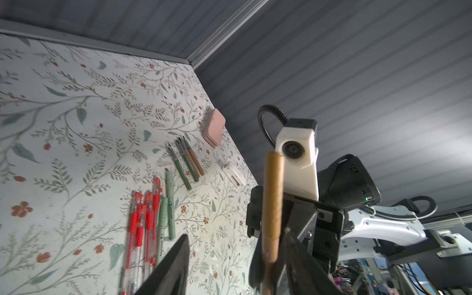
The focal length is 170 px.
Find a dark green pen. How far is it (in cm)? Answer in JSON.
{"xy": [171, 151], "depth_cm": 41.7}
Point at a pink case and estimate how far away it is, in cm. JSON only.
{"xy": [215, 121], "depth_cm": 61.9}
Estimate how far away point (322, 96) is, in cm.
63.8
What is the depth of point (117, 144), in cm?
32.2
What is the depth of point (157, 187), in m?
0.34
